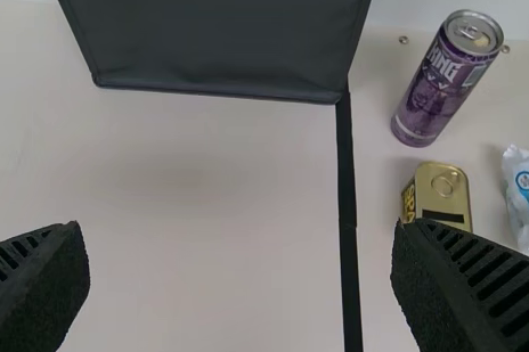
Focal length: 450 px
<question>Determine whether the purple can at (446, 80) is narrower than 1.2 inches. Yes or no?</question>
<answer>no</answer>
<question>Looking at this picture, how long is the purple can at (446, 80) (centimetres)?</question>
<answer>15.8</answer>
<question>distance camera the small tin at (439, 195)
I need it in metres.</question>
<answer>0.447</answer>
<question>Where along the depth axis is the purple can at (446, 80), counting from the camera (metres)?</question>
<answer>0.419</answer>
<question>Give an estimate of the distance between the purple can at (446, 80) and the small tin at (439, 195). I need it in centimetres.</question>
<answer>11.1</answer>
